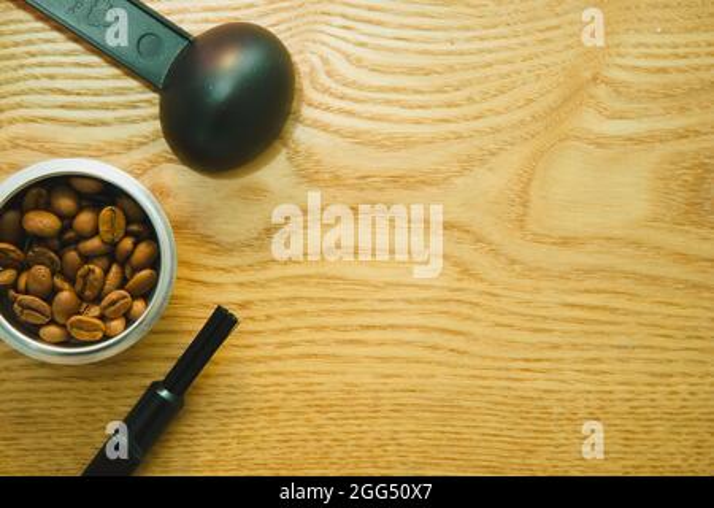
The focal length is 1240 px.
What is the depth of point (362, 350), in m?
0.394
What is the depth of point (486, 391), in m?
0.396
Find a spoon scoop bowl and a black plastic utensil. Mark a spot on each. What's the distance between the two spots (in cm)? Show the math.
Spoon scoop bowl: at (227, 96), depth ≈ 37.3 cm
Black plastic utensil: at (164, 400), depth ≈ 38.0 cm
Gap in the image plane ≈ 9.5 cm
Depth gap = 38.0 - 37.3 = 0.7 cm
Distance = sqrt(gap in the image plane^2 + depth gap^2) = sqrt(9.5^2 + 0.7^2) = 9.5 cm
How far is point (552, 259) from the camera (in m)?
0.398
